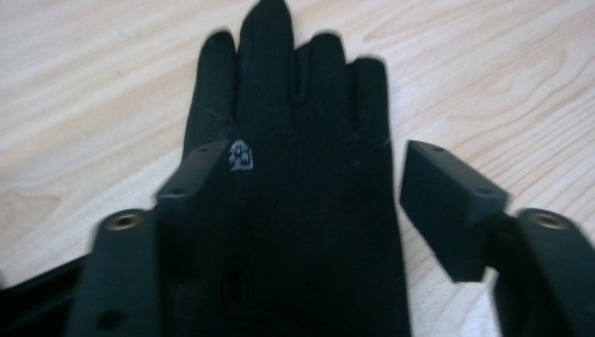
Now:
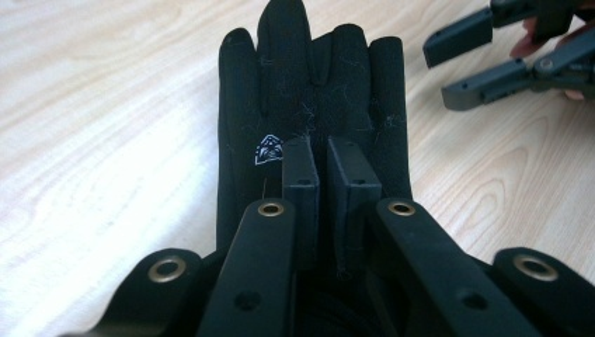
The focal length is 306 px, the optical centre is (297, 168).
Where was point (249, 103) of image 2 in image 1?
moved
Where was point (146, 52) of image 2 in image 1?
[534, 114]
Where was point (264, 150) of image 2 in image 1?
moved
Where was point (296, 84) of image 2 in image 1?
moved
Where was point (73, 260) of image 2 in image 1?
out of view
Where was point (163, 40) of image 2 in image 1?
[550, 96]
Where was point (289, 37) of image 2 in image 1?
moved
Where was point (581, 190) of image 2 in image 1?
out of view
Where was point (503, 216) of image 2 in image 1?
out of view
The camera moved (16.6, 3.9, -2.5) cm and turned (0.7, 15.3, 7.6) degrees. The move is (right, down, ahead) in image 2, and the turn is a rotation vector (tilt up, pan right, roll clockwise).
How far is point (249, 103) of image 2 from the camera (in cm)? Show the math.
Same point in image 1: it moved, so can't triangulate
Depth by eye: about 13.4 cm
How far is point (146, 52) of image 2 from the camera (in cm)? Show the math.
Same point in image 1: (534, 114)
Lens distortion: small
With the camera's turn undone = (534, 114) rotated by (-0.7, -15.3, -7.6) degrees = (416, 104)
Shift in x = 416 - 146 = 270 px
Pixels from centre = 416 - 297 = 119 px
Depth = (focal length * move right - pixels from centre * move ahead) / shift = (306 * 16.6 - 119 * (-2.5)) / 270 = (5079.6 - (-297.5)) / 270 = 5377.1 / 270 = 19.9 cm
